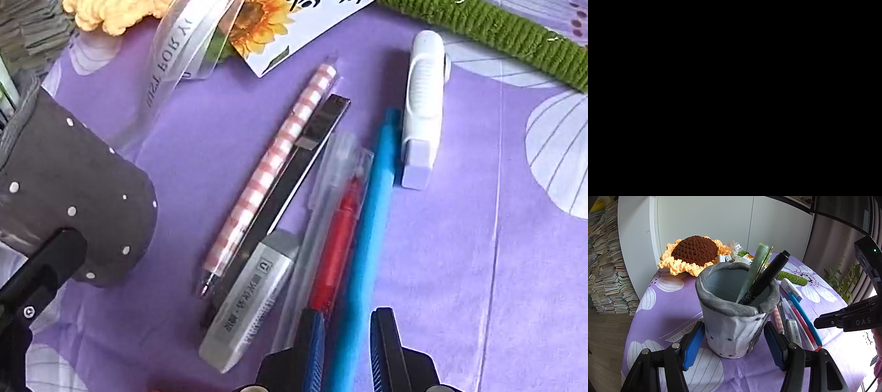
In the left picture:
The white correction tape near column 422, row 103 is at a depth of 15.6cm.
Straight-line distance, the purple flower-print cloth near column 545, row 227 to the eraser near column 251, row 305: 12.5cm.
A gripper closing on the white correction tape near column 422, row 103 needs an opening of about 1.6cm.
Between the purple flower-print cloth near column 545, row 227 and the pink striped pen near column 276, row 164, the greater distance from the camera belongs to the pink striped pen.
